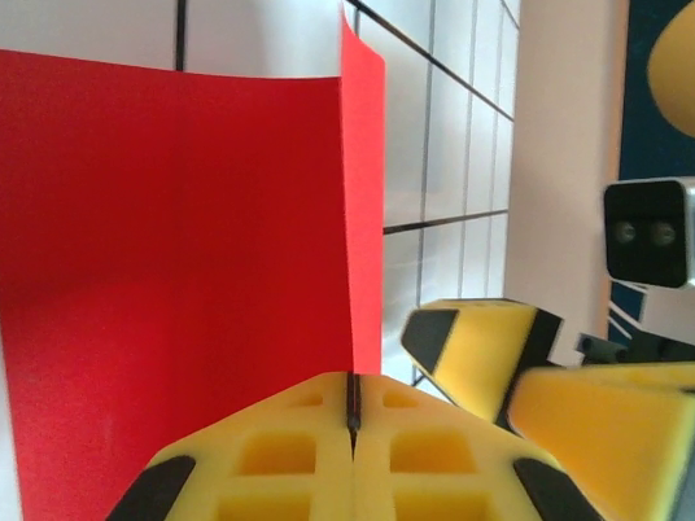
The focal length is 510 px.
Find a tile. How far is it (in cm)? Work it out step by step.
Pixel: (407, 68)
Edges: (392, 34), (416, 220)
Size in pixels = sqrt((416 - 392)**2 + (220 - 34)**2) = 188 px
Physical size ~ 10.6 cm
Distance from the camera = focal length * physical size / size in pixels = 510 * 10.6 / 188 = 28.8 cm
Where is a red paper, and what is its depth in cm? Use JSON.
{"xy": [186, 222], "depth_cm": 13.7}
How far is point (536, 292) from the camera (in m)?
0.63
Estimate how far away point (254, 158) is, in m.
0.16
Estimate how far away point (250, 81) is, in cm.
15.5
